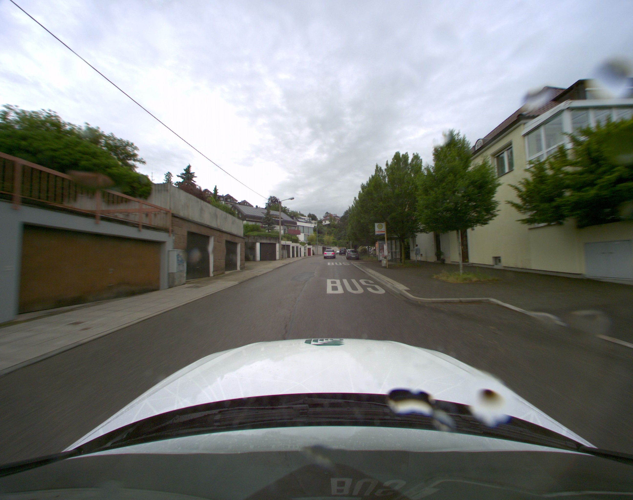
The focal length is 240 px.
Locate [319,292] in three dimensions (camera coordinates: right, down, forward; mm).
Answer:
(-44, 1524, 8348)

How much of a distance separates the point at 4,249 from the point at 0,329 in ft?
5.28

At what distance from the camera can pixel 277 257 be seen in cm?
3233

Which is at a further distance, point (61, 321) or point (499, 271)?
point (499, 271)

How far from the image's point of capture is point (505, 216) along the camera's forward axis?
12.2 meters

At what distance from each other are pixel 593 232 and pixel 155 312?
45.9 ft

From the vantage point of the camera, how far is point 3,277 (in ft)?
16.1

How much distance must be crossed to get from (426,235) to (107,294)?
22574 mm

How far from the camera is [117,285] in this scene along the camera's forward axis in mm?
7791

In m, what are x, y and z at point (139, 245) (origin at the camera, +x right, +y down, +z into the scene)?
(-6.68, -0.09, 8.71)

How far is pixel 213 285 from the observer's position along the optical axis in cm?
1011

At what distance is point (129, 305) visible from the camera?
6.53 meters

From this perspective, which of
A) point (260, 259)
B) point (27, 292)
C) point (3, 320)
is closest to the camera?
point (3, 320)

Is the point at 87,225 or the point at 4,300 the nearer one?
the point at 4,300

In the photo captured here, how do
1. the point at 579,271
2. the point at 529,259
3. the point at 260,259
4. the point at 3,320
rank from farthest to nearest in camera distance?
1. the point at 260,259
2. the point at 529,259
3. the point at 579,271
4. the point at 3,320

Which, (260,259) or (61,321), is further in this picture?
(260,259)

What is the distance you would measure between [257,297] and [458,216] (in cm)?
879

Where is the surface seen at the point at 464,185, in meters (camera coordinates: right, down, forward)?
(5.86, -2.54, 9.63)

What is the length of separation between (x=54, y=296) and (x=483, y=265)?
18.5m

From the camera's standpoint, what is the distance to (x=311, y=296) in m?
7.55

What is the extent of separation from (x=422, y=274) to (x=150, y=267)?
12.4 m

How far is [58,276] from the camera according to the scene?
20.0 ft

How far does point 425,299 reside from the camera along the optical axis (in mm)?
7016
